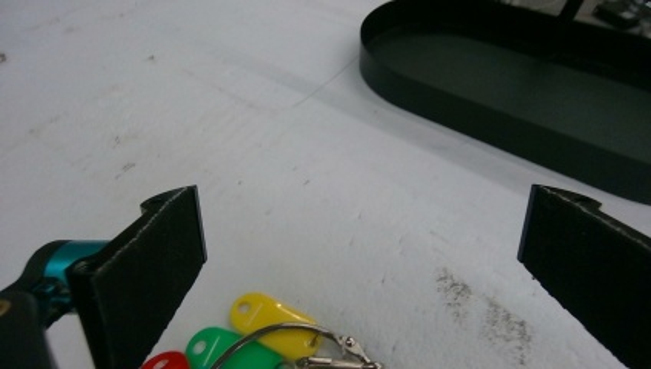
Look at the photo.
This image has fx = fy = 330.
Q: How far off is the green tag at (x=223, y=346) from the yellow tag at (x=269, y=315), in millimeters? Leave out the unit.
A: 24
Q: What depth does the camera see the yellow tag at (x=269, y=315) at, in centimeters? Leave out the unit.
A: 16.1
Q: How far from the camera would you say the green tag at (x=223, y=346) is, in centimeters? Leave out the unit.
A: 15.1
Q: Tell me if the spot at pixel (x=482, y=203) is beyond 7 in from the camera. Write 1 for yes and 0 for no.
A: 1
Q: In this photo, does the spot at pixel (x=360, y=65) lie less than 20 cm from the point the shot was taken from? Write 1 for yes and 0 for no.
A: 0
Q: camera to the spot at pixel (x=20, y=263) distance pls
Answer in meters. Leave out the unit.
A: 0.191
